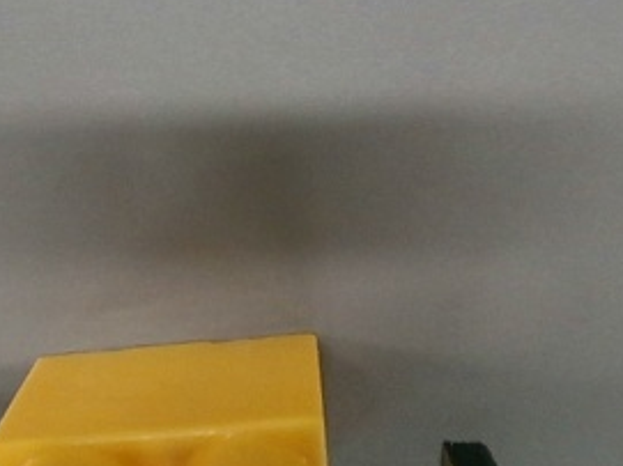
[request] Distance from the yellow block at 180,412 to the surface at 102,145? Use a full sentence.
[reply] The direct distance between the surface at 102,145 and the yellow block at 180,412 works out to 5.6 cm.
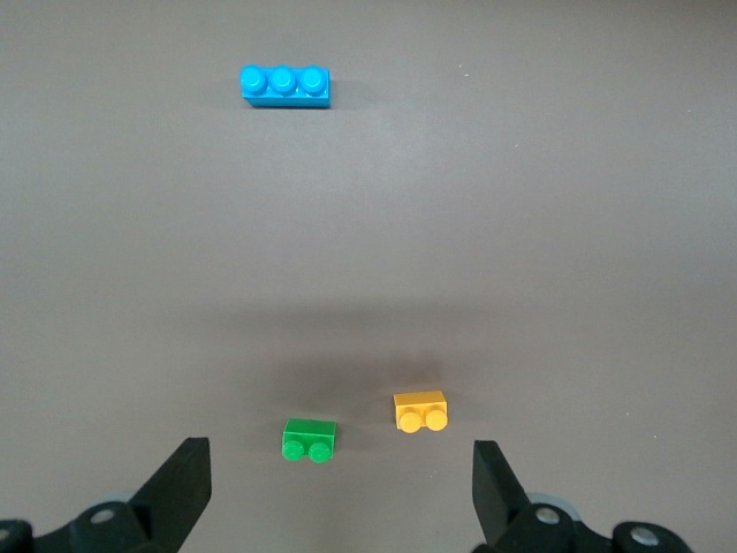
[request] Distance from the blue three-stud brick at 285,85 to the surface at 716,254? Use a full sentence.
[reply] The direct distance between the surface at 716,254 and the blue three-stud brick at 285,85 works out to 56.4 cm.
